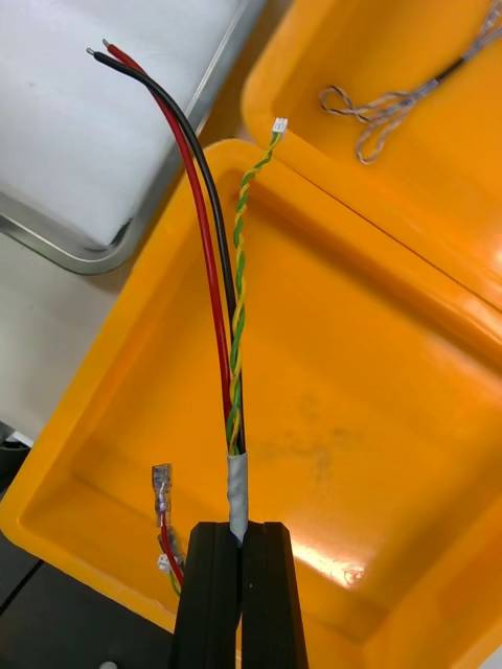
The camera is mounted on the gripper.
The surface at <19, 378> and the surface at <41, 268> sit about 9.2 centimetres from each other.
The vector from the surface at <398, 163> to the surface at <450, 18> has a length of 8.6 centimetres.
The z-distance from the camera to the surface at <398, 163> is 27.1 centimetres.
